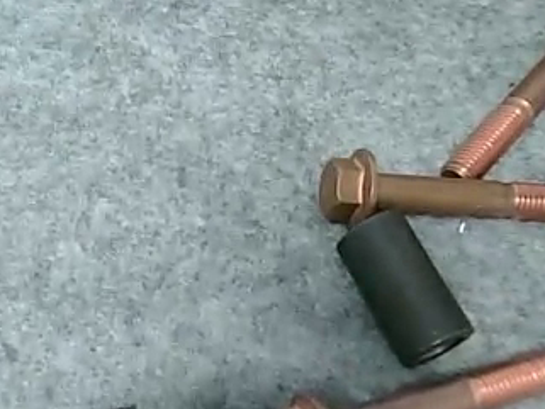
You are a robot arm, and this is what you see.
<question>From the image, estimate how long the sleeve near <406, 287> really is.
a: 0.074 m b: 0.008 m c: 0.035 m d: 0.016 m</question>
<answer>c</answer>
<question>how wide would u say the sleeve near <406, 287> is
[metres]</question>
<answer>0.018 m</answer>
<question>what's the real distance the bolt near <423, 403> to the sleeve near <406, 287>
a: 0.052 m b: 0.026 m</question>
<answer>b</answer>
<question>Can you tell how far the bolt near <423, 403> is from the camera?
a: 0.358 m b: 0.170 m</question>
<answer>b</answer>
